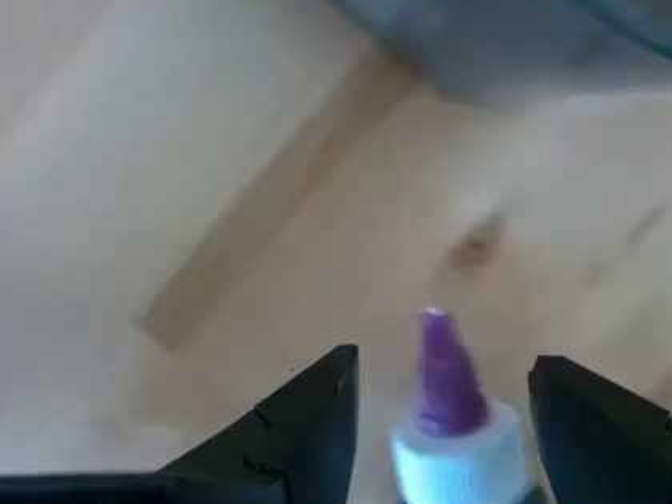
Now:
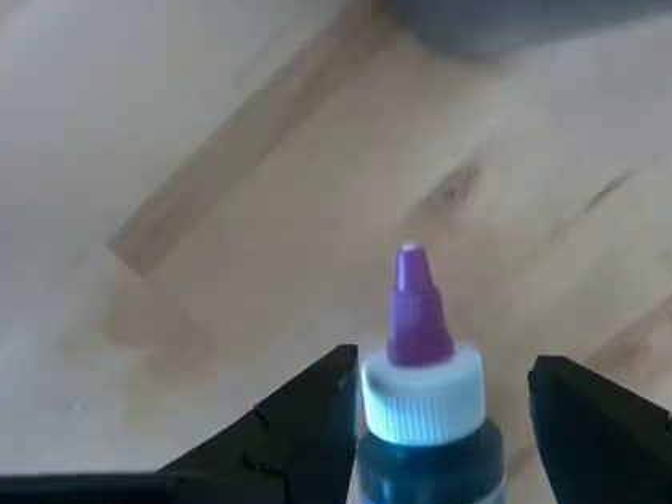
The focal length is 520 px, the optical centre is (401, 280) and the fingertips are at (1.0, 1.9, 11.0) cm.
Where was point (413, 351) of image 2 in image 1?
[445, 421]
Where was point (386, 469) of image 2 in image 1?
out of view
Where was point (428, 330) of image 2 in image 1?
[459, 398]
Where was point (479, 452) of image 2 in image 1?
out of view
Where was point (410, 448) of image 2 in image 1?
out of view
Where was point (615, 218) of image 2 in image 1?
[654, 256]
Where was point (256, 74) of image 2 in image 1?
[277, 135]
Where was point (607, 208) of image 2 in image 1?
[644, 248]
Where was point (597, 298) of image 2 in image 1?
[644, 338]
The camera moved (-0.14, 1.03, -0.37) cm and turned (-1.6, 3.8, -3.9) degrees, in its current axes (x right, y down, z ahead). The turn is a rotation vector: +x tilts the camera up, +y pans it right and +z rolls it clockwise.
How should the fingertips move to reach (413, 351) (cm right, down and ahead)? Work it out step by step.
Same point in image 1: (445, 421)
Lens distortion: small
With the camera's turn undone = (445, 421) rotated by (1.6, -3.8, 3.9) degrees = (401, 407)
Disparity in y = 407 − 351 = 56 px
Pixels from centre = 407 − 280 = 127 px
Depth = (focal length × move down − pixels from centre × move ahead) ÷ disparity = (520 × 1.03 − 127 × (-0.37)) ÷ 56 = (535.6 − (-46.99)) ÷ 56 = 582.59 ÷ 56 = 10.4 cm
Right of the camera = (x − centre x) × depth ÷ focal length = (413 − 401) × 10.4 ÷ 520 = 0.2 cm
Down from the camera = (y − centre y) × depth ÷ focal length = (351 − 280) × 10.4 ÷ 520 = 1.4 cm
Offset = (right, down, depth) − fingertips = (0.2, 1.4, 10.4) − (1.0, 1.9, 11.0) = (-0.8, -0.5, -0.6) cm
Between the fingers? yes
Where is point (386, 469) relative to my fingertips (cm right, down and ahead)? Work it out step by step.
Same point in image 1: out of view, so can't triangulate
Estimated depth ≈ 10.2 cm
Right of the camera = (x − centre x) × depth ÷ focal length = (386 − 401) × 10.2 ÷ 520 = -0.3 cm
Down from the camera = (y − centre y) × depth ÷ focal length = (469 − 280) × 10.2 ÷ 520 = 3.7 cm
Offset = (right, down, depth) − fingertips = (-0.3, 3.7, 10.2) − (1.0, 1.9, 11.0) = (-1.3, 1.8, -0.8) cm
Between the fingers? maybe
